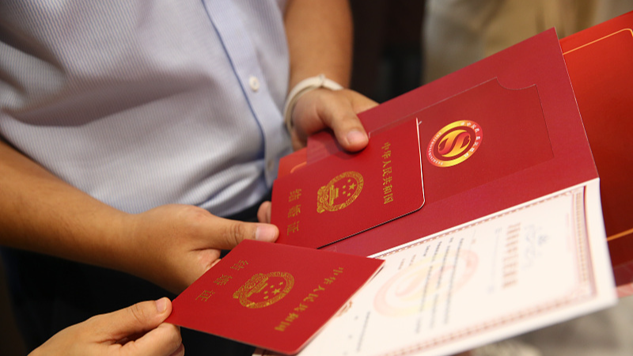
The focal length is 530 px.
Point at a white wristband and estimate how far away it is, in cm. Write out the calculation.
Pixel: (303, 90)
Edges: (283, 112), (326, 77)
Span in pixels = sqrt((326 - 283)^2 + (112 - 77)^2) = 55 px
True span ≈ 6.1 cm
Distance = focal length * true span / span in pixels = 530 * 6.1 / 55 = 58.8 cm
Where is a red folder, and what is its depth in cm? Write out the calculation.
Pixel: (502, 141)
Edges: (289, 243), (571, 93)
Span in pixels = sqrt((571 - 289)^2 + (243 - 93)^2) = 319 px
True span ≈ 23.5 cm
Distance = focal length * true span / span in pixels = 530 * 23.5 / 319 = 39.0 cm
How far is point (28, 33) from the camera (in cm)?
44.5
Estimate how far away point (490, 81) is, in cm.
43.0
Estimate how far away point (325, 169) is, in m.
0.474
